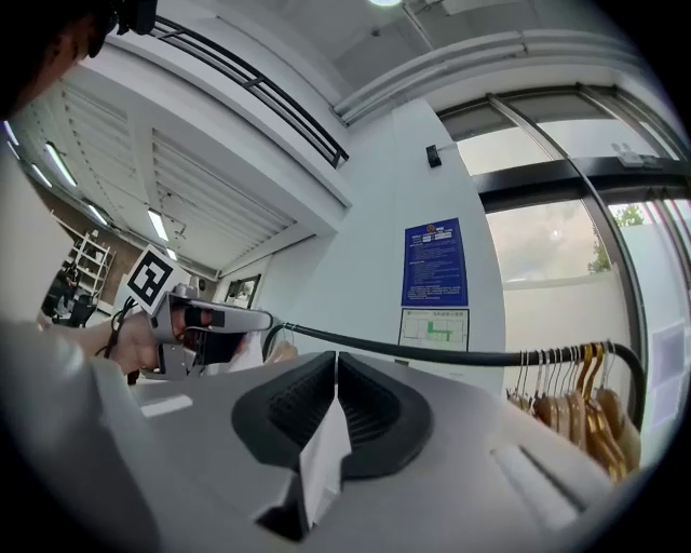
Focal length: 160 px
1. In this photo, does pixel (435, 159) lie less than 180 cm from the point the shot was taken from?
Yes.
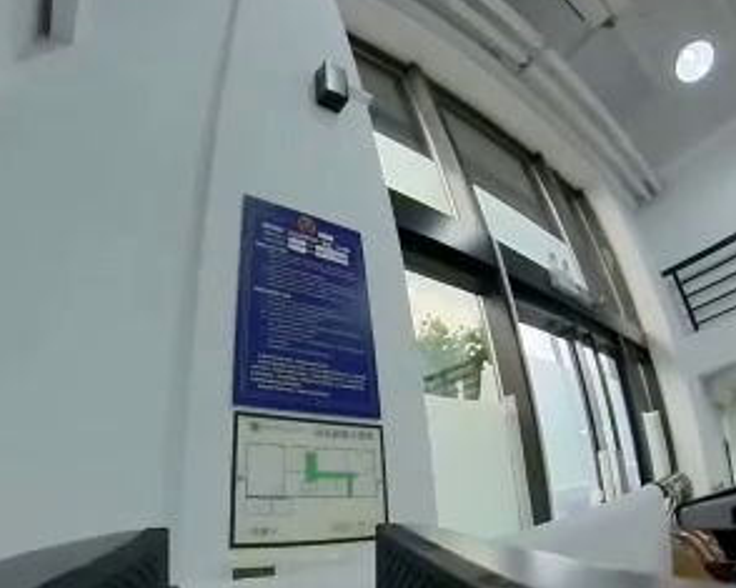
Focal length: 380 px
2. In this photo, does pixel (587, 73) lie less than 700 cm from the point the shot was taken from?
Yes.
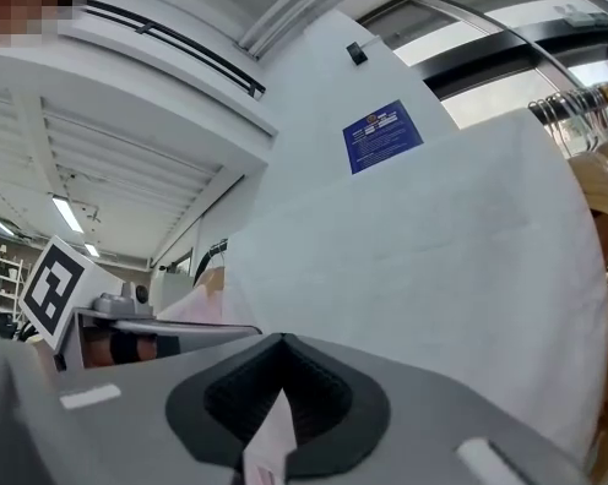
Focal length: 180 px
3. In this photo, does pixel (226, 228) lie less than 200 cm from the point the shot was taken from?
Yes.
